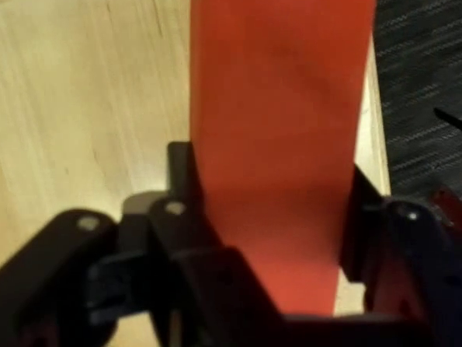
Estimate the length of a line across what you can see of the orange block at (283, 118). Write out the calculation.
Physical span ≈ 3.9 cm
Endpoints: (190, 115), (357, 121)
Apparent span = sqrt((357 - 190)^2 + (121 - 115)^2) = 167 px
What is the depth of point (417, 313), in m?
0.091
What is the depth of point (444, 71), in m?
1.260
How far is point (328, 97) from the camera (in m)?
0.131
